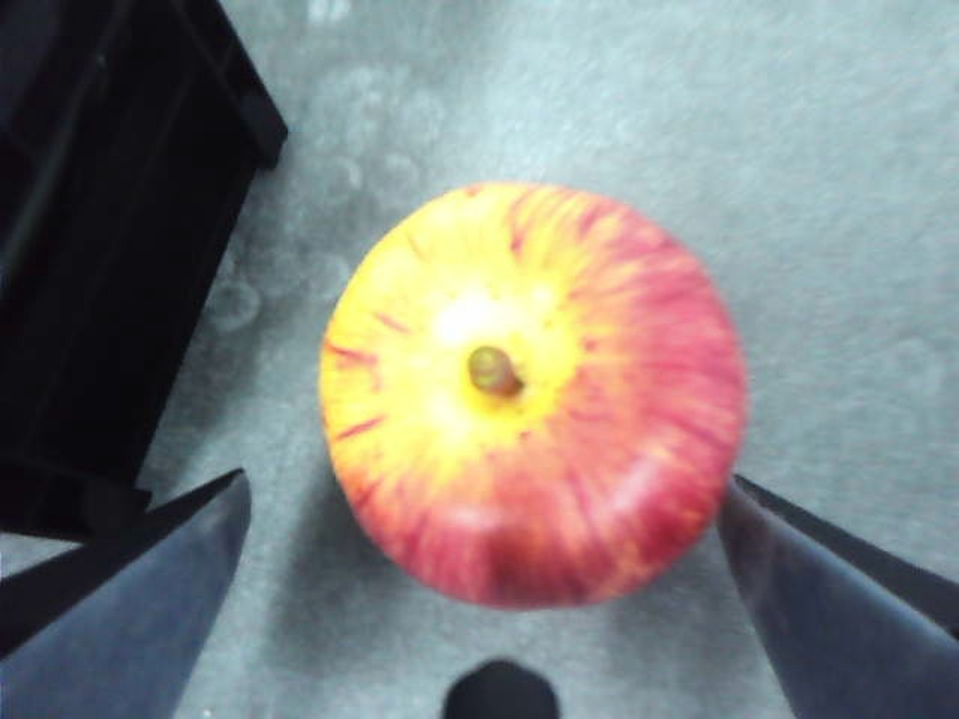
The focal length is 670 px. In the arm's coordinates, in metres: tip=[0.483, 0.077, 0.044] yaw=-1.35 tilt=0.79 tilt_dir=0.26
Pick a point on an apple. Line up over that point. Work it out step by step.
Apple: at (534, 393)
Spot straight below the gripper: (491, 487)
Error right in the image: about 0.007 m
Error up in the image: about 0.006 m
Image right, in the arm's axes = (cos(yaw), sin(yaw)) = (cos(-1.35), sin(-1.35)) = (0.219, -0.976)
Image up, in the arm's axes = (-sin(yaw), cos(yaw)) = (0.976, 0.219)
Move = error right * image right + error up * image up = 0.007 * (0.219, -0.976) + 0.006 * (0.976, 0.219) = (0.007, -0.006) m
Target = tip + move = (0.483, 0.077) + (0.007, -0.006) = (0.490, 0.071) m
Length of the move = sqrt(0.007^2 + (-0.006)^2) = 0.009 m
Already lined up (within 0.02 m)? 0.009 < 0.02, so yes
